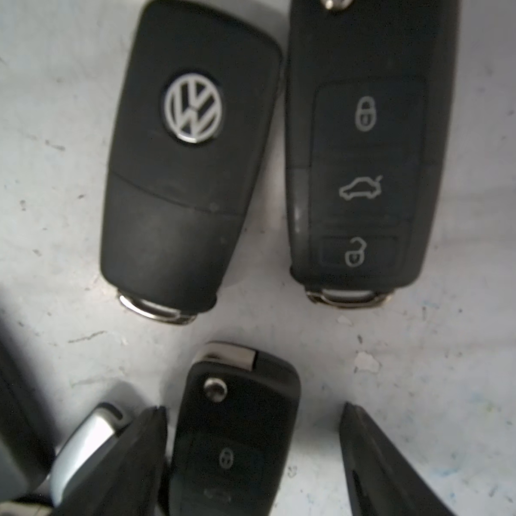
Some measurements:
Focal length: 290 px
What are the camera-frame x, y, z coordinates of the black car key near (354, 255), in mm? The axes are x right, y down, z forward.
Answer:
(22, -1, 65)
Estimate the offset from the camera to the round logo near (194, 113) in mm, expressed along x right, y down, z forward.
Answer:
(-13, -28, 61)
